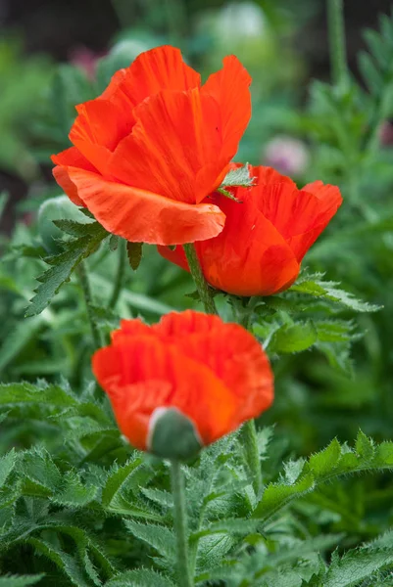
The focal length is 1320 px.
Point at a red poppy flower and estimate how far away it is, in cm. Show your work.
Position in the image: (156, 148)
Edges: (101, 222), (230, 56)
Size in the image = √((230 - 101)² + (222 - 56)²) = 210 px
Real size ≈ 10.9 cm
Distance from the camera = focal length × real size / size in the image = 1320 × 10.9 / 210 = 68.5 cm
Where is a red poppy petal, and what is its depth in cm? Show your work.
Position in the image: (145, 212)
Edges: (71, 179), (218, 232)
Size in the image = √((218 - 71)² + (232 - 179)²) = 156 px
Real size ≈ 7.8 cm
Distance from the camera = focal length × real size / size in the image = 1320 × 7.8 / 156 = 66.0 cm
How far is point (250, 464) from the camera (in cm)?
77.5
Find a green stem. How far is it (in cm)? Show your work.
Position in the image: (180, 525)
Edges: (175, 461), (185, 586)
Size in the image = √((185 - 175)² + (586 - 461)²) = 125 px
Real size ≈ 6.0 cm
Distance from the camera = focal length × real size / size in the image = 1320 × 6.0 / 125 = 63.4 cm
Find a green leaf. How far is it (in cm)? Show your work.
Position in the image: (65, 266)
Edges: (25, 315), (99, 224)
Size in the image = √((99 - 25)² + (315 - 224)²) = 117 px
Real size ≈ 6.4 cm
Distance from the camera = focal length × real size / size in the image = 1320 × 6.4 / 117 = 72.2 cm
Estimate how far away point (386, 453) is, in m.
0.714
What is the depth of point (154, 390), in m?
0.584
